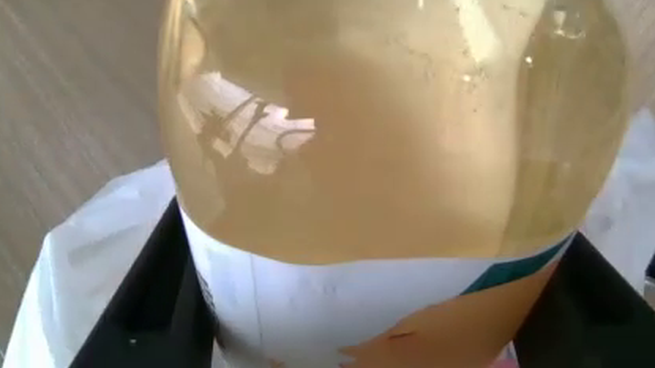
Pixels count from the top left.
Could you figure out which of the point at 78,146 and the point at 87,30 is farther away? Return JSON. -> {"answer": "point at 87,30"}
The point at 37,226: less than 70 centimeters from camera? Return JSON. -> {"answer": true}
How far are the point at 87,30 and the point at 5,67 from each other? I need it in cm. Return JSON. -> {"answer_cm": 7.2}
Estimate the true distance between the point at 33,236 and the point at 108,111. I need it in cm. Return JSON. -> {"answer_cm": 11.2}
